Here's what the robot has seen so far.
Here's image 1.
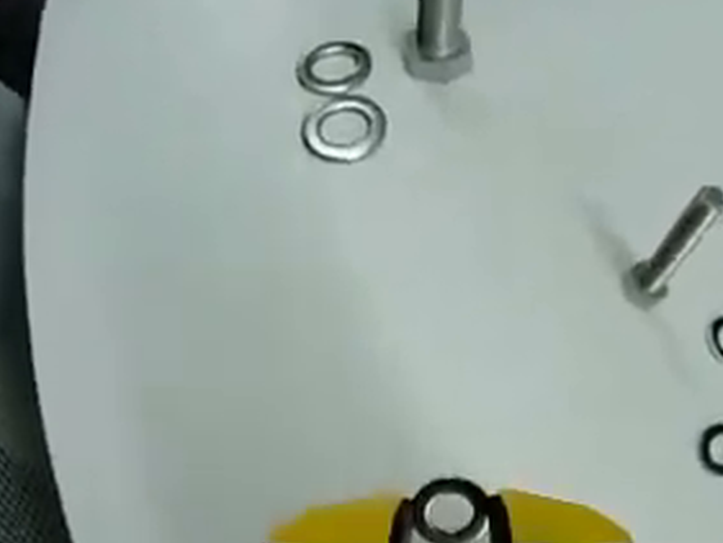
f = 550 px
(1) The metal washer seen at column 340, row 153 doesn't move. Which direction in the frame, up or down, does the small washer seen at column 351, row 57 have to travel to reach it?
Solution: down
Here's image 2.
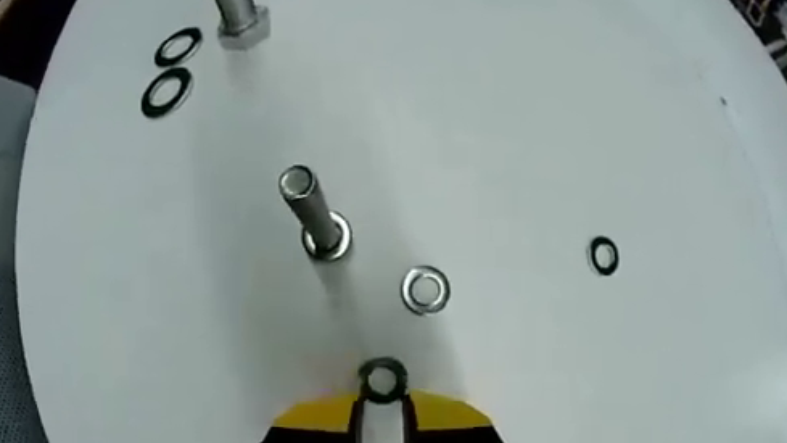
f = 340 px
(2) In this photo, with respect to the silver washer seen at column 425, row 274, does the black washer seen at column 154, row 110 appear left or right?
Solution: left
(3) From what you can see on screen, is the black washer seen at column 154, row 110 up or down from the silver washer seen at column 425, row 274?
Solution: up
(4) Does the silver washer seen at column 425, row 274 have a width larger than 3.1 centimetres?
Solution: no
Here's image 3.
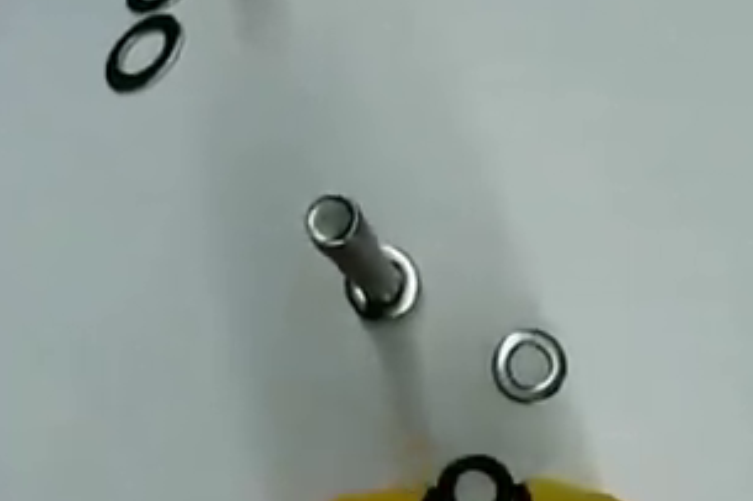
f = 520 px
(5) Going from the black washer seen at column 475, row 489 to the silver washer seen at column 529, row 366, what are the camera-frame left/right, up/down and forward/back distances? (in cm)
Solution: right 1.4 centimetres, up 3.2 centimetres and forward 0.8 centimetres
